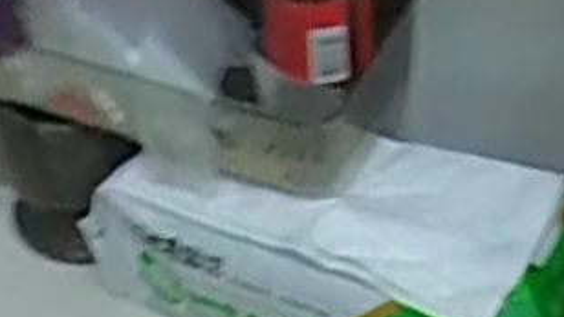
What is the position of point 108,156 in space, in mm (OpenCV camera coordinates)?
(-101, -1, 709)

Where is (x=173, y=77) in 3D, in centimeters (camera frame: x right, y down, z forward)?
(-6.0, -4.4, 66.7)

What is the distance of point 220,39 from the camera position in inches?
27.77

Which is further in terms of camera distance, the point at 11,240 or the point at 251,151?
the point at 11,240

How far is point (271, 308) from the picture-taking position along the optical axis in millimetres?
679

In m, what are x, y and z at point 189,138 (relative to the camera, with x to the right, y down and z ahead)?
(-0.052, -0.011, 0.673)

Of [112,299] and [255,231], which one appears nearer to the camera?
[255,231]

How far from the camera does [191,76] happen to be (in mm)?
666

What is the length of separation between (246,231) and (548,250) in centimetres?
16.5

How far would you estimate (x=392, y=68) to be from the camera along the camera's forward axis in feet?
2.37

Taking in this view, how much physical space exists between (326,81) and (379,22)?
0.159 ft

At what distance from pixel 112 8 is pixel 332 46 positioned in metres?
0.13

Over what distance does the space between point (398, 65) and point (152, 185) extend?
0.538 ft

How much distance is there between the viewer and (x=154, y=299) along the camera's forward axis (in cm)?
74.4

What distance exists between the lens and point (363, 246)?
0.65 metres

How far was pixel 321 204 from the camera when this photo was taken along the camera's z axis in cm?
65.7

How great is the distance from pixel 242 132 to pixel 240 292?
94 millimetres

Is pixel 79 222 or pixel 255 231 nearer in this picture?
pixel 255 231

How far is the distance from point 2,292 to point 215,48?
21.8cm

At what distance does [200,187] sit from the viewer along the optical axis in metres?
0.69

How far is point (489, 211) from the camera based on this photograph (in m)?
0.65
